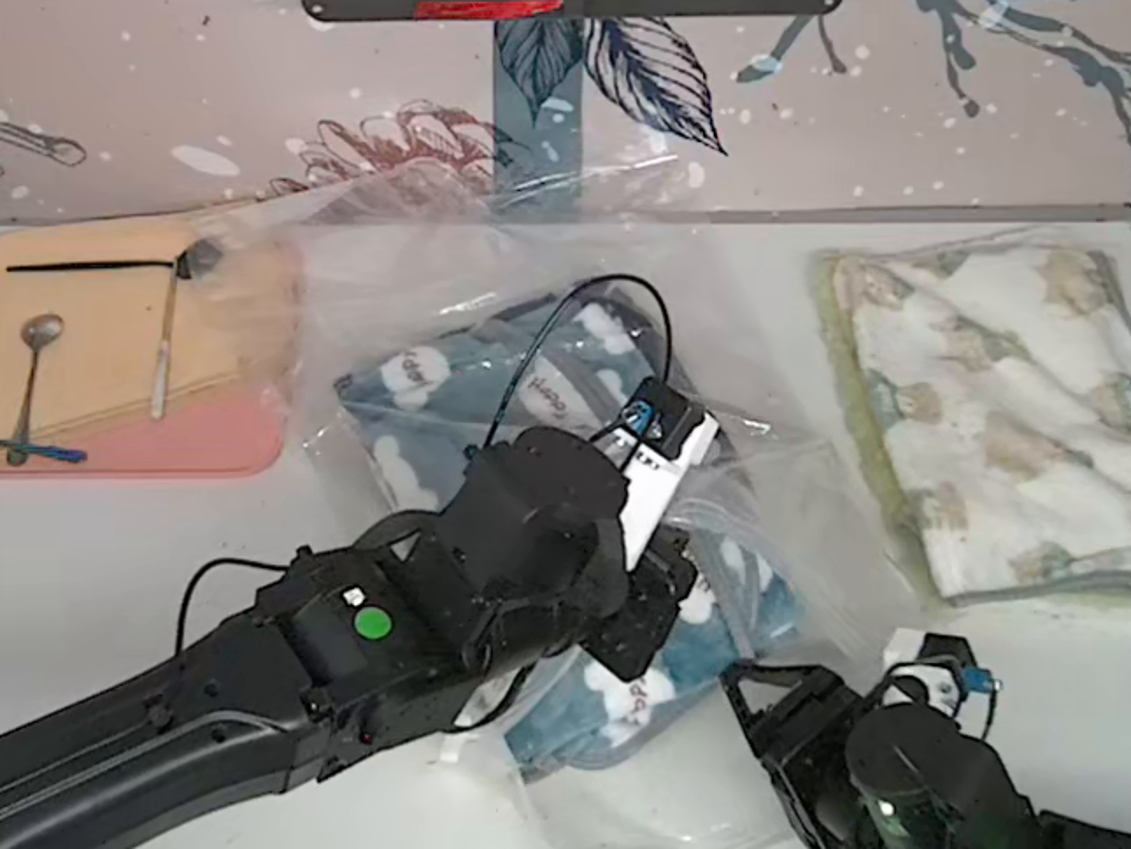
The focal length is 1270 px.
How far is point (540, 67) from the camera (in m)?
1.17
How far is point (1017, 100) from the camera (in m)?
1.21
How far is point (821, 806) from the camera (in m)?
0.73
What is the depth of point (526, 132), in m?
1.23
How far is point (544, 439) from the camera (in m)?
0.57
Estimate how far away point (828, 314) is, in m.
1.13
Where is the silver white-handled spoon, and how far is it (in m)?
(156, 406), 1.086 m
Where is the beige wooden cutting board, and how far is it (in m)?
(158, 304), 1.170 m
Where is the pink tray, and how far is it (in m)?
(232, 427), 1.082 m
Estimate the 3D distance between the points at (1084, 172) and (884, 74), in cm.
24.4
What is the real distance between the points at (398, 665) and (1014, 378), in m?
0.71
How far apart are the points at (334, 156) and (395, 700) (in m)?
0.79
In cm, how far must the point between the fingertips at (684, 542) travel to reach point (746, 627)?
16.1
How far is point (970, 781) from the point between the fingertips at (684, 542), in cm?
19.8
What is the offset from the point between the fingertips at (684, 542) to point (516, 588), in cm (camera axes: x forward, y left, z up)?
-18.1, 10.2, 1.1
